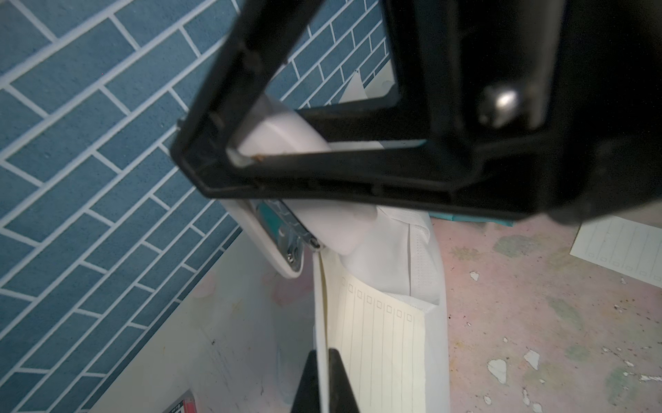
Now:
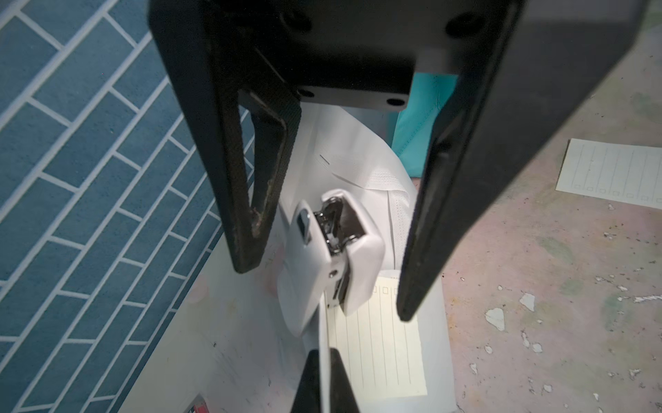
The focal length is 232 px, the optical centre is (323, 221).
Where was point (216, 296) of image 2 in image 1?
[222, 295]
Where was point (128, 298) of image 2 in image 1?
[140, 281]
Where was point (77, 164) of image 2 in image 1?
[127, 149]
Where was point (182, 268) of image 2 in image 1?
[194, 261]
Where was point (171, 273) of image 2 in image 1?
[183, 264]
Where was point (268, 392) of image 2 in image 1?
[259, 401]
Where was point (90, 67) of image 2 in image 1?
[158, 68]
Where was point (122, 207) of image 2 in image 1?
[155, 194]
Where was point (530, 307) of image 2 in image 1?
[534, 365]
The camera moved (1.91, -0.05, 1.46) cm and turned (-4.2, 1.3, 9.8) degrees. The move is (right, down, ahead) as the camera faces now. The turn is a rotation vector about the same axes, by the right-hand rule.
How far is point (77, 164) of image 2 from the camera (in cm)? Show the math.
In image 1: (127, 149)
Lens distortion: small
Without the rotation = (127, 149) rotated by (4.2, -1.3, -9.8) degrees = (102, 165)
Shift in x = 102 − 77 = 25 px
Pixels from centre = 102 − 323 = -221 px
Depth = (focal length × move right − pixels from centre × move ahead) / shift = (232 × 1.91 − (-221) × 1.46) / 25 = (443.12 − (-322.66)) / 25 = 765.78 / 25 = 30.6 cm
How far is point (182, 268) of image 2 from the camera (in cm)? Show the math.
In image 1: (194, 261)
Lens distortion: small
Without the rotation = (194, 261) rotated by (4.2, -1.3, -9.8) degrees = (196, 266)
Shift in x = 196 − 182 = 14 px
Pixels from centre = 196 − 323 = -127 px
Depth = (focal length × move right − pixels from centre × move ahead) / shift = (232 × 1.91 − (-127) × 1.46) / 14 = (443.12 − (-185.42)) / 14 = 628.54 / 14 = 44.9 cm
